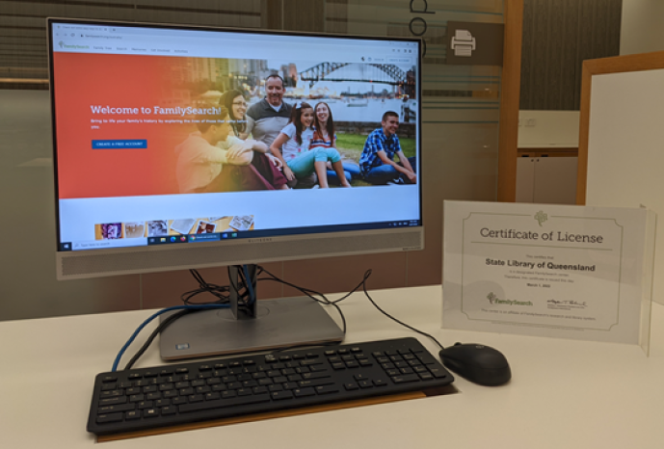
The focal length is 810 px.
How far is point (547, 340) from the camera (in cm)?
112.5
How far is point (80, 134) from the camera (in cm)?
105.2
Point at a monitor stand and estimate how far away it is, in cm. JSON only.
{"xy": [248, 327], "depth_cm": 114.6}
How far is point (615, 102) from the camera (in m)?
1.328
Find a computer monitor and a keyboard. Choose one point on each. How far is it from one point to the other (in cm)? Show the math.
Computer monitor: at (215, 180), depth ~ 110.9 cm
Keyboard: at (260, 384), depth ~ 95.8 cm
Offset across the image ~ 25.9 cm
Depth offset = 110.9 - 95.8 = 15.1 cm
Total distance = sqrt(offset across the image**2 + depth offset**2) = sqrt(25.9**2 + 15.1**2) = 30.0 cm
